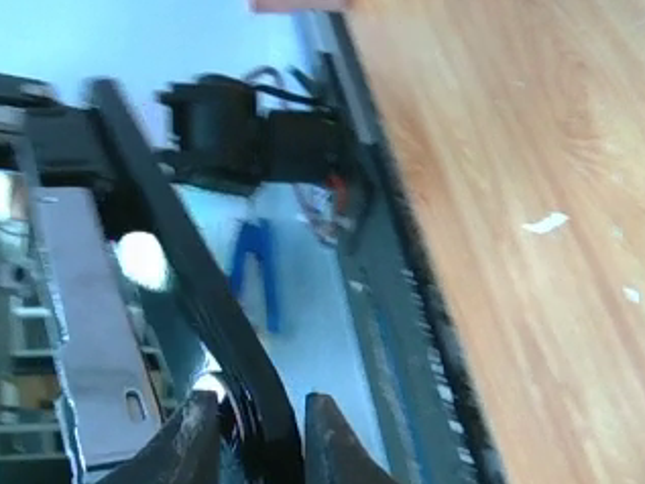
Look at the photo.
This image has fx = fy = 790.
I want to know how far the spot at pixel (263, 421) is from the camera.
Its depth is about 0.148 meters.
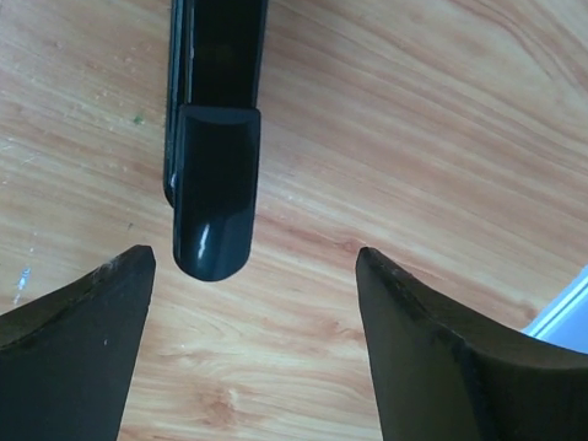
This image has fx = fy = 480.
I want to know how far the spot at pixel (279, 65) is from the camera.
Its depth is about 0.192 meters.
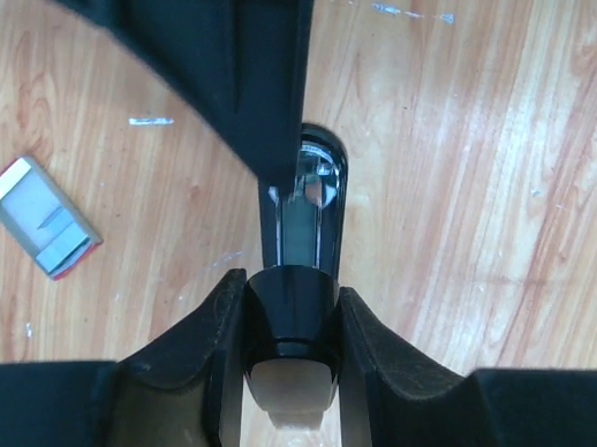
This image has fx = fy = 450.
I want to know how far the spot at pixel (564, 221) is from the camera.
Its depth is about 0.240 meters.
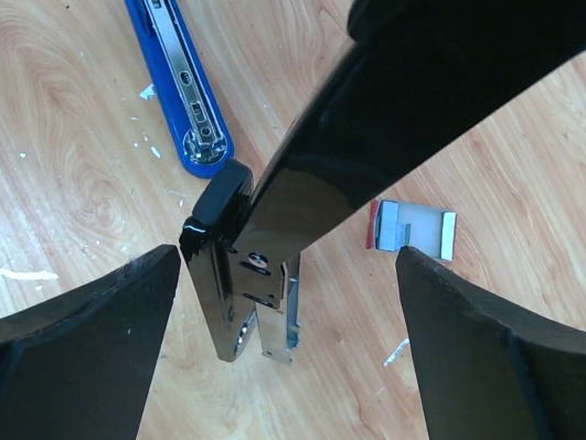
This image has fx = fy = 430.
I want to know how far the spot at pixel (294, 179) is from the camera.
Its depth is about 0.096 meters.
